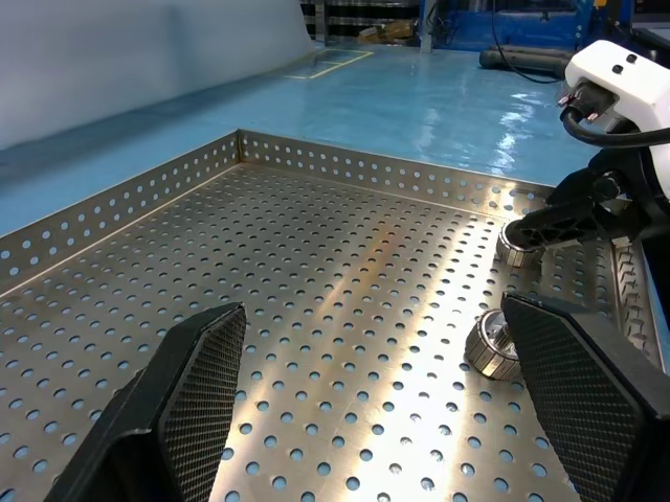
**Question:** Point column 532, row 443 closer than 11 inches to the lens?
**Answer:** yes

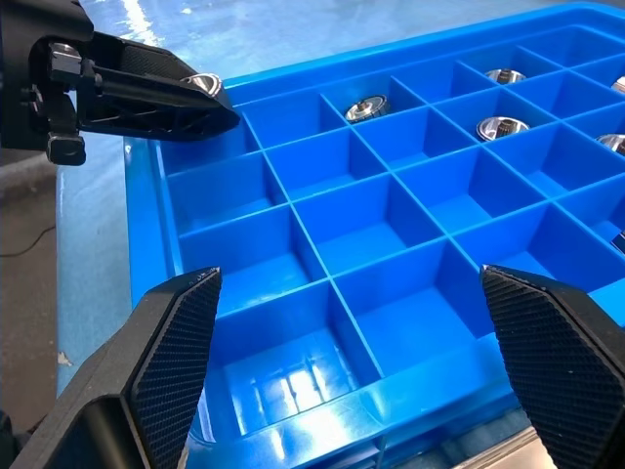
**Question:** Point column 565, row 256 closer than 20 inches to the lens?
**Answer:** yes

